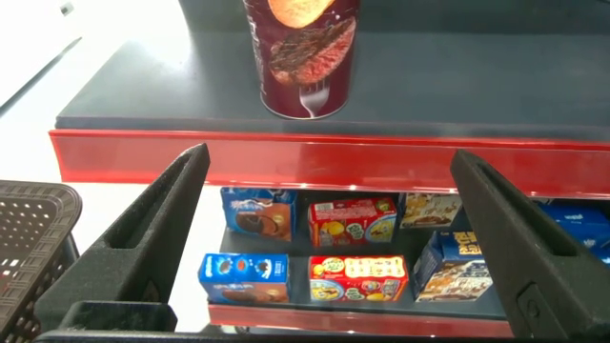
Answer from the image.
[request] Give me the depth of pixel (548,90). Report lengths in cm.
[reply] 21.0
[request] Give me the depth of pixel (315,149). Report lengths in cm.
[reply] 19.1
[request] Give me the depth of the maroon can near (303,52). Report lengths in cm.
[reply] 16.3
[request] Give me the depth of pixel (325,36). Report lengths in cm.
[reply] 15.7
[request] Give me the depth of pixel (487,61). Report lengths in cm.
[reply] 23.5
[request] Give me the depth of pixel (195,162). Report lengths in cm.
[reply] 11.3
